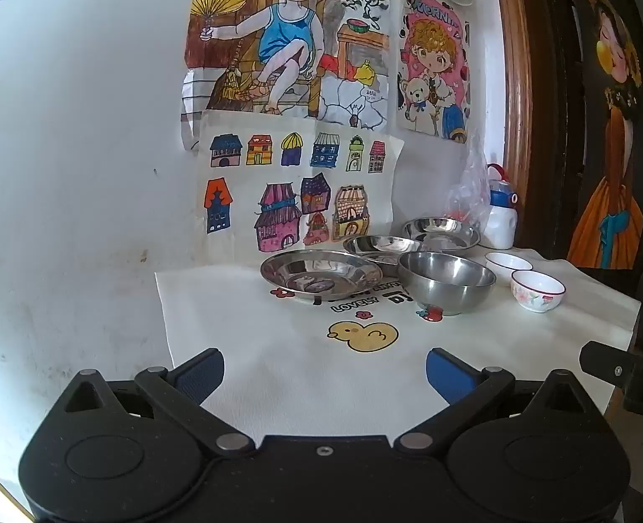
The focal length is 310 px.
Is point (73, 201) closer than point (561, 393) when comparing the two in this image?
No

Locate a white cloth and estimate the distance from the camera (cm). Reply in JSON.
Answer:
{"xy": [280, 385], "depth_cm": 23.3}

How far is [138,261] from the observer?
0.41m

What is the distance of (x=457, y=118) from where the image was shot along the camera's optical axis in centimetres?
66.2

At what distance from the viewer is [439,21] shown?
54.5 centimetres

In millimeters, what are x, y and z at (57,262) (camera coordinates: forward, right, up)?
(338, -387, 4)

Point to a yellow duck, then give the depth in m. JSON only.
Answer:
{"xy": [364, 335], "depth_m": 0.311}

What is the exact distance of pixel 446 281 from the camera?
1.291ft

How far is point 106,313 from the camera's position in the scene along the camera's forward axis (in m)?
0.40

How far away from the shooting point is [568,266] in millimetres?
548

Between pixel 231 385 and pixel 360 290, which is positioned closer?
pixel 231 385

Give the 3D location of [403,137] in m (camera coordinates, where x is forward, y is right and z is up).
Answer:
(0.594, 0.167, 0.256)

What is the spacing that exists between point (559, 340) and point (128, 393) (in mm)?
413

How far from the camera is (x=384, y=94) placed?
539mm

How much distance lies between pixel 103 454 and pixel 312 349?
246mm

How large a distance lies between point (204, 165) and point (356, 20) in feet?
1.28

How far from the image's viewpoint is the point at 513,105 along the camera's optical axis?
2.069 ft

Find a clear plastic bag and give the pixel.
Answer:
(468,188)

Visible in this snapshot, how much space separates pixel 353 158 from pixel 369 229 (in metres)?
0.14

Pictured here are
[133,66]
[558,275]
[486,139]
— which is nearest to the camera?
[133,66]
